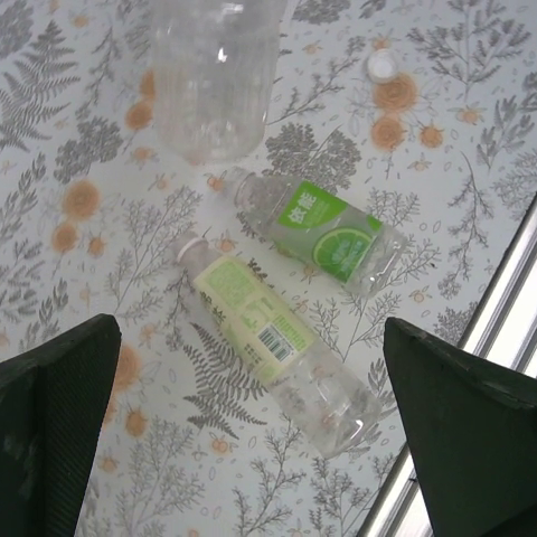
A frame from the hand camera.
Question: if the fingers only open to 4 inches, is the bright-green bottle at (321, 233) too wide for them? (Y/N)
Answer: N

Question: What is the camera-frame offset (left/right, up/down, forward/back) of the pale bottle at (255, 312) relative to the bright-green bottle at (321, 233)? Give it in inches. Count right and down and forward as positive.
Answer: [-2.0, 2.4, -0.2]

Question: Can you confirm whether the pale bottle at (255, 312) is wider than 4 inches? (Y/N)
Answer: N

